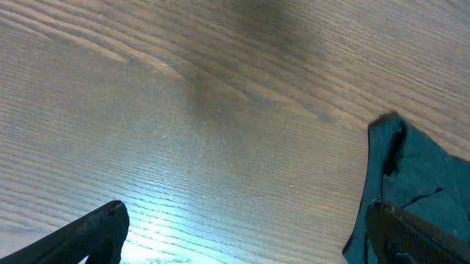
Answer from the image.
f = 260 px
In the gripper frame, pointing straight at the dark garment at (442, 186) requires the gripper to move down.
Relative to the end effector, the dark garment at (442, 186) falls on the right.
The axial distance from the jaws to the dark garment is 187 millimetres.
